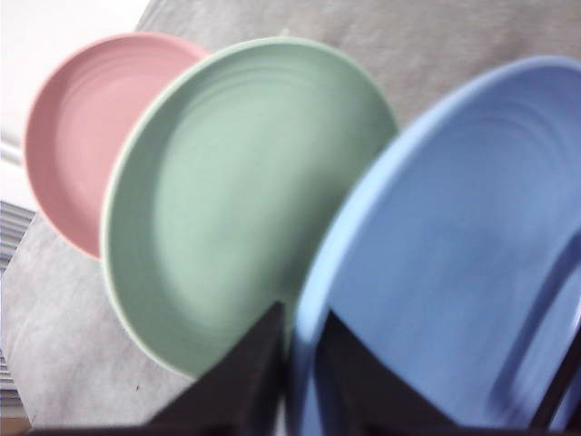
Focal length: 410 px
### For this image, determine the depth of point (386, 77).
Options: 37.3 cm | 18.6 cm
37.3 cm

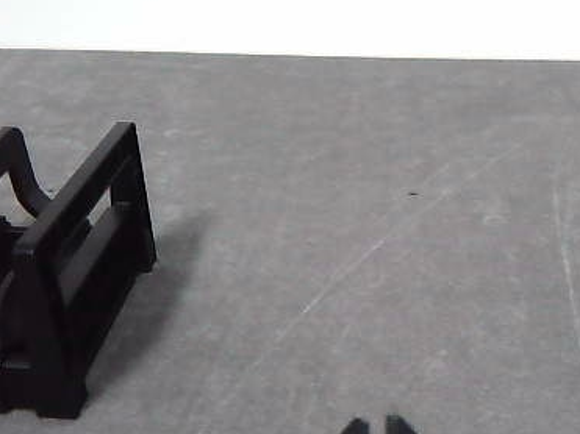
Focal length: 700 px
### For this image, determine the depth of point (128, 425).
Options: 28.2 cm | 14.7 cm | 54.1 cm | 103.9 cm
28.2 cm

